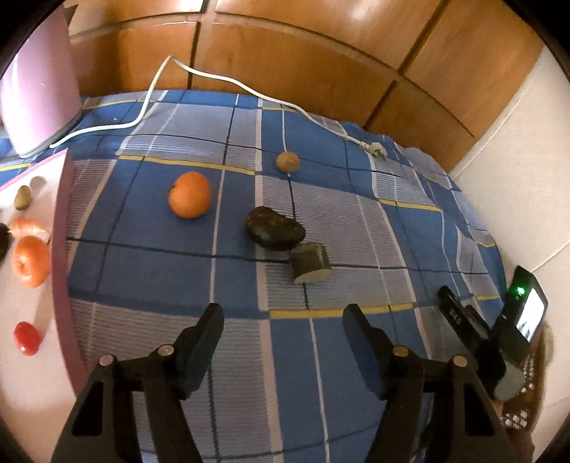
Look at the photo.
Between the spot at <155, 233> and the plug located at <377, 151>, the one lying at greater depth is the plug located at <377, 151>.
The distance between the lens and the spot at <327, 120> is 379 mm.
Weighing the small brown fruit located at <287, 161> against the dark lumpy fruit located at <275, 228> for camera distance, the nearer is the dark lumpy fruit.
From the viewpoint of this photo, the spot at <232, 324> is 150 mm away.
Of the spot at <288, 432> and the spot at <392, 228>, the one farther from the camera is the spot at <392, 228>.
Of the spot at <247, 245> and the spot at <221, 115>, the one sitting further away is the spot at <221, 115>.
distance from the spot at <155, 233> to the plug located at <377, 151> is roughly 365 mm
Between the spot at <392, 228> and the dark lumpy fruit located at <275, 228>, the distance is 181 mm.
